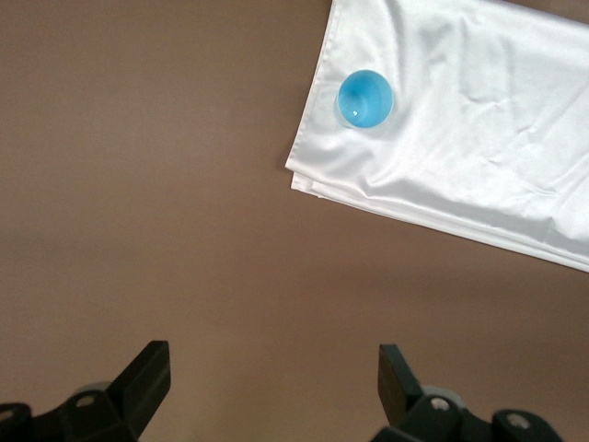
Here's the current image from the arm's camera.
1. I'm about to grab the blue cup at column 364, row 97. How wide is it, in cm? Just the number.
7.6
